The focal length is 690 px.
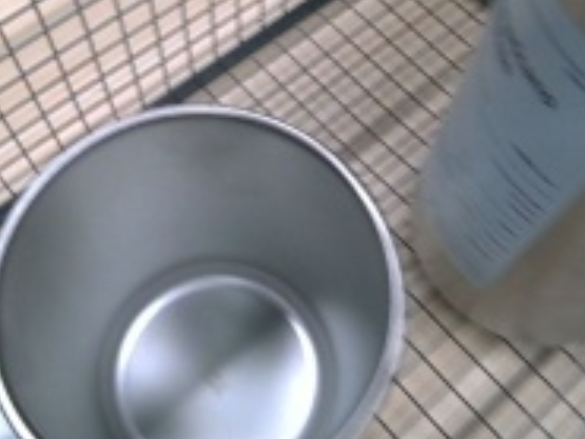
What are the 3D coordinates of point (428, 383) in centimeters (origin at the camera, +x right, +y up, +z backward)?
(4.6, -5.6, -24.4)

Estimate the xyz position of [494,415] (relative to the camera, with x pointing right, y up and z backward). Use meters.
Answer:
(0.067, -0.065, -0.241)

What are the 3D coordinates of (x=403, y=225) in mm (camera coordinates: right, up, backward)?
(42, -2, -268)

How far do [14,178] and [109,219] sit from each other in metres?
0.11

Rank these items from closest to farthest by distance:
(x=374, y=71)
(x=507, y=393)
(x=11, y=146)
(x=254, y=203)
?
(x=254, y=203) → (x=507, y=393) → (x=11, y=146) → (x=374, y=71)

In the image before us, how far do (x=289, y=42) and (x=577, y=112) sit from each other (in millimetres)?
179

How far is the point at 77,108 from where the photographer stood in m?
0.27

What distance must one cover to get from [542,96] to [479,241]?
0.216ft

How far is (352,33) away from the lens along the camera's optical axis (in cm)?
30.2

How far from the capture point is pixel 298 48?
11.73 inches

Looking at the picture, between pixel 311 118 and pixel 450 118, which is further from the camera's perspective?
pixel 311 118

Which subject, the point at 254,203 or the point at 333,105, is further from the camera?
the point at 333,105

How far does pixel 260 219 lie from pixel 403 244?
85mm

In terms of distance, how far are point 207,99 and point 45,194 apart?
0.464 feet

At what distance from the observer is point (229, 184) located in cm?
18.6

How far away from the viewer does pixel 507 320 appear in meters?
0.23

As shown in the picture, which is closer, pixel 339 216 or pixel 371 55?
pixel 339 216

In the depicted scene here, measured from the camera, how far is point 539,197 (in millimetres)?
168

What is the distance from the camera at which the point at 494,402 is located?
9.55 inches

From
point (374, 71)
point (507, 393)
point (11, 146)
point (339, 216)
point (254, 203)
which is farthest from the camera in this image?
point (374, 71)

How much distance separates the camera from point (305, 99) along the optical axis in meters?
0.29

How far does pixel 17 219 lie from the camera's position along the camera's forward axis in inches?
5.73

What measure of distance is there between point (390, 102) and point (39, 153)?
147 mm
